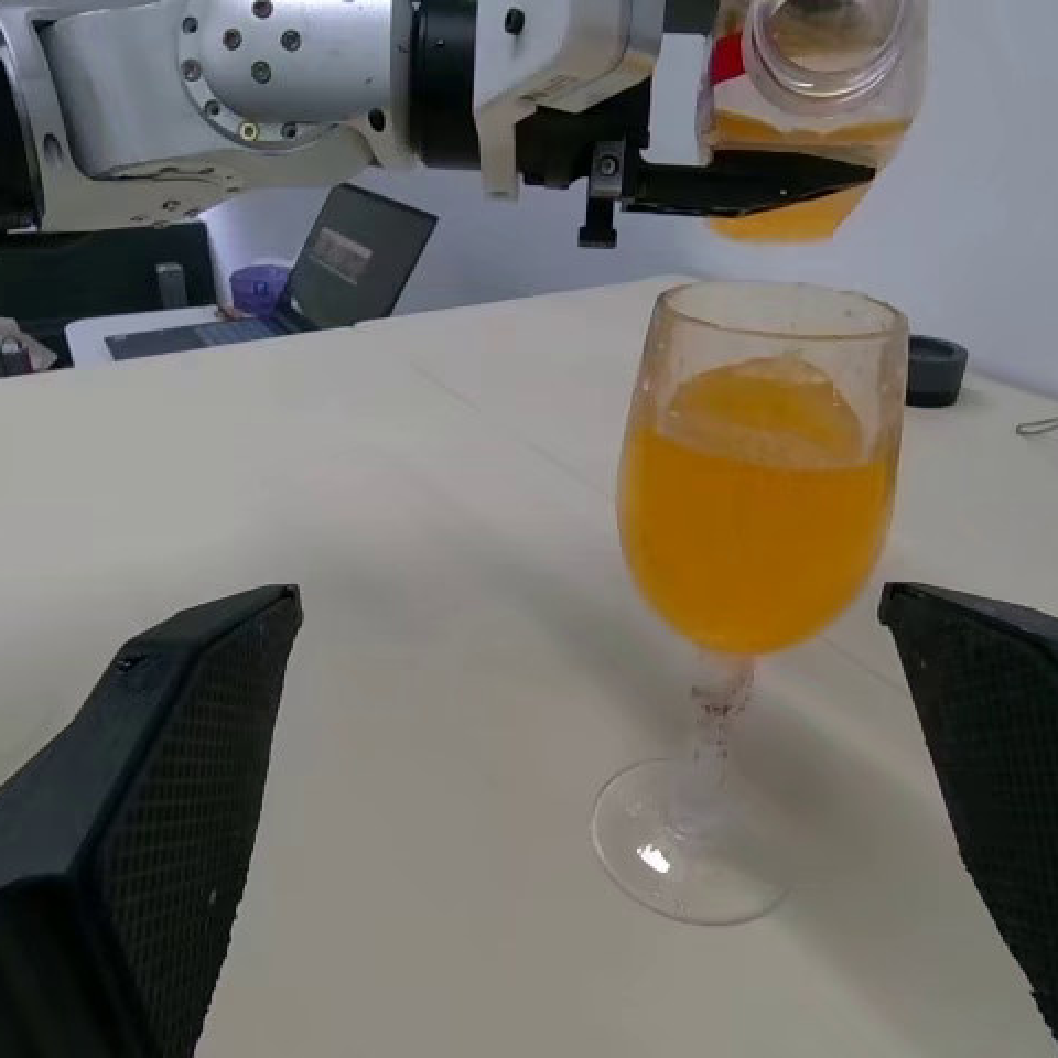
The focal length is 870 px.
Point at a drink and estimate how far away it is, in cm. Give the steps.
Location: (752, 486)
Opposite edges: (620, 506), (889, 506)
Apparent size = 889 - 620 = 269 px
Actual size ≈ 7.0 cm
Distance from the camera = focal length * actual size / apparent size = 870 * 7.0 / 269 = 22.6 cm
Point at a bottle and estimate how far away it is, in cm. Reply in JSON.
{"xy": [807, 76], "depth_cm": 22.1}
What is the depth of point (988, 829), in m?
0.082
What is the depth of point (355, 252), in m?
1.076
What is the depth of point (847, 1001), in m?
0.231
